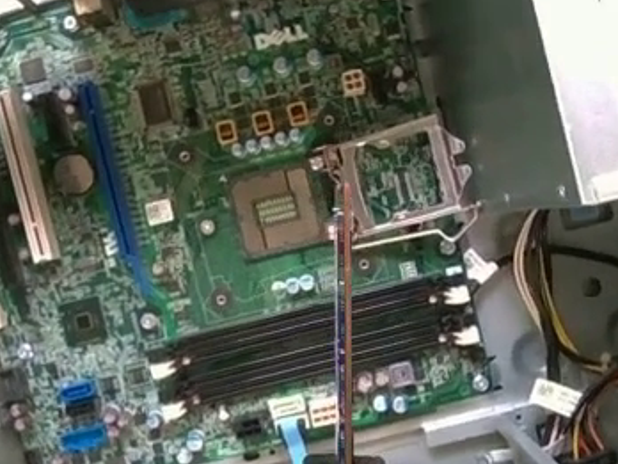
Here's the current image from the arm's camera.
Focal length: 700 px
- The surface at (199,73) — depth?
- About 0.357 metres.
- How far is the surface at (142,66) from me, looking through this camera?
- I'd estimate 0.356 metres.
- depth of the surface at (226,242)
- 0.357 metres, roughly.
